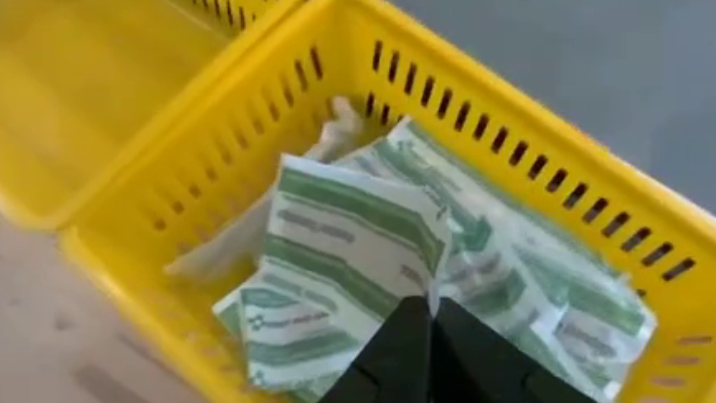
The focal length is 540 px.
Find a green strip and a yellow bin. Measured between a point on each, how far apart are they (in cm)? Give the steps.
Green strip: at (393, 217), depth ~ 15.2 cm
Yellow bin: at (40, 37), depth ~ 22.2 cm
Gap across the image ~ 16.5 cm
Depth gap = 22.2 - 15.2 = 7.0 cm
Straight-line distance = sqrt(gap across the image**2 + depth gap**2) = sqrt(16.5**2 + 7.0**2) = 17.9 cm
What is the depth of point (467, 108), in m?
0.165
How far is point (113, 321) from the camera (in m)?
0.185
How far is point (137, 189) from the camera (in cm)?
14.3
